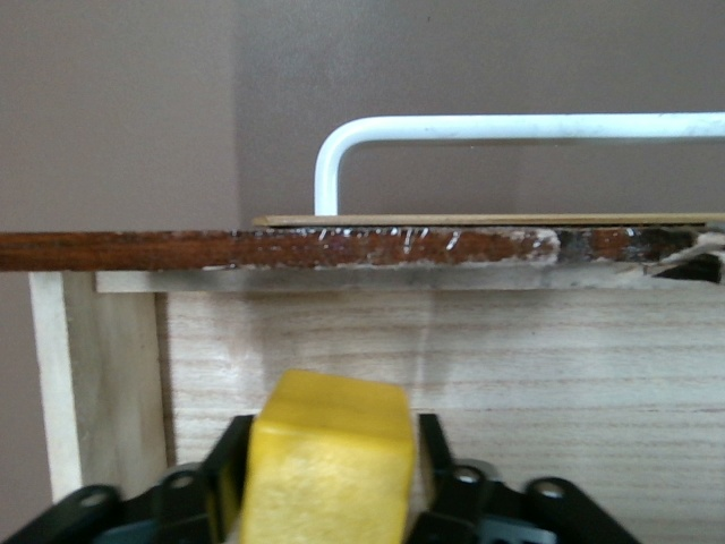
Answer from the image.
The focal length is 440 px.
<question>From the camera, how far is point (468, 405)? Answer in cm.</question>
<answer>17.6</answer>
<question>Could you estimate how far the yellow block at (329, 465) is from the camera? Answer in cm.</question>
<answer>12.5</answer>
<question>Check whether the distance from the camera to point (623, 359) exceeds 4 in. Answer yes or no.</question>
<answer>Yes</answer>
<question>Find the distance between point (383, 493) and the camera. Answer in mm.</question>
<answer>126</answer>
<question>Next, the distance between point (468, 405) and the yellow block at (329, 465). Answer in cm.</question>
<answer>7.3</answer>
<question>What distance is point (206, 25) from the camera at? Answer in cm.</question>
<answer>25.1</answer>
